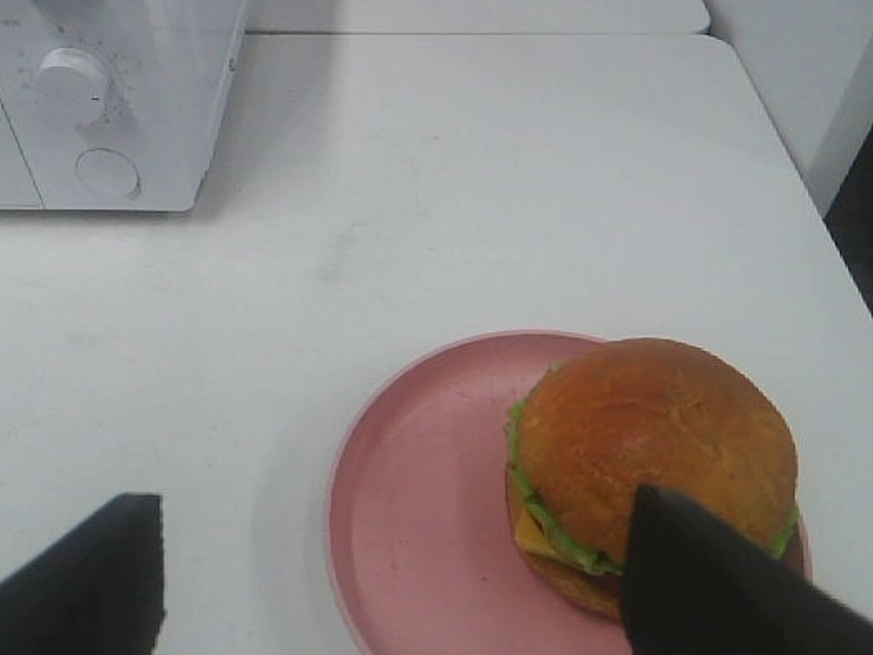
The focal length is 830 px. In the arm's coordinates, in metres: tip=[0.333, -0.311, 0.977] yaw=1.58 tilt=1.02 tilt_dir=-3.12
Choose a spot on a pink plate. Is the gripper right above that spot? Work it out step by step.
Pink plate: pixel (418, 536)
Going straight down, the gripper lands: below the image
Error right in the image: about 0.014 m
Error up in the image: about 0.111 m
Image right, in the arm's axes = (cos(yaw), sin(yaw)) = (cos(1.58), sin(1.58)) = (-0.009, 1.000)
Image up, in the arm's axes = (-sin(yaw), cos(yaw)) = (-1.000, -0.009)
Move = error right * image right + error up * image up = 0.014 * (-0.009, 1.000) + 0.111 * (-1.000, -0.009) = (-0.111, 0.013) m
Goal = tip + move = (0.333, -0.311) + (-0.111, 0.013) = (0.222, -0.298) m
Length of the move = sqrt((-0.111)^2 + 0.013^2) = 0.112 m
Lined up (within 0.02 m)? 0.112 >= 0.02, so no
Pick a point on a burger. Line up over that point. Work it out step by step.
Burger: pixel (654, 434)
Going straight down, the gripper lands: below the image
Error right in the image: about 0.096 m
Error up in the image: about 0.106 m
Image right, in the arm's axes = (cos(yaw), sin(yaw)) = (cos(1.58), sin(1.58)) = (-0.009, 1.000)
Image up, in the arm's axes = (-sin(yaw), cos(yaw)) = (-1.000, -0.009)
Move = error right * image right + error up * image up = 0.096 * (-0.009, 1.000) + 0.106 * (-1.000, -0.009) = (-0.107, 0.095) m
Goal = tip + move = (0.333, -0.311) + (-0.107, 0.095) = (0.226, -0.216) m
Length of the move = sqrt((-0.107)^2 + 0.095^2) = 0.143 m
Lined up to begin with (within 0.02 m)? 0.143 >= 0.02, so no
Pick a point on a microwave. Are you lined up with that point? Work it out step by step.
Microwave: pixel (45, 85)
Going straight down, the gripper lands: below the image
Error right in the image: about -0.177 m
Error up in the image: about 0.320 m
Image right, in the arm's axes = (cos(yaw), sin(yaw)) = (cos(1.58), sin(1.58)) = (-0.009, 1.000)
Image up, in the arm's axes = (-sin(yaw), cos(yaw)) = (-1.000, -0.009)
Move = error right * image right + error up * image up = -0.177 * (-0.009, 1.000) + 0.320 * (-1.000, -0.009) = (-0.318, -0.180) m
Goal = tip + move = (0.333, -0.311) + (-0.318, -0.180) = (0.015, -0.491) m
Length of the move = sqrt((-0.318)^2 + (-0.180)^2) = 0.365 m
Lined up (within 0.02 m)? 0.365 >= 0.02, so no
